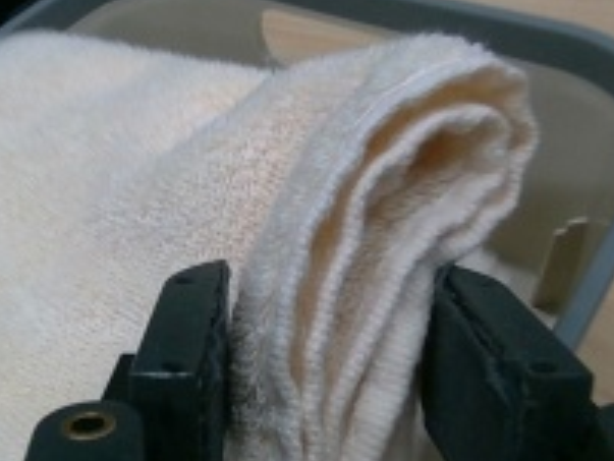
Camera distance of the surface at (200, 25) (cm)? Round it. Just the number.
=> 24
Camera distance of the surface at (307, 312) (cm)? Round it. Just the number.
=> 9
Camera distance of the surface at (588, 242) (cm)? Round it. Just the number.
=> 19
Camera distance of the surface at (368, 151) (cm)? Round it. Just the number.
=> 9
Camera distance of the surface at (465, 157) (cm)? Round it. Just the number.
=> 10
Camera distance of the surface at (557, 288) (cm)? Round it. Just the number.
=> 20
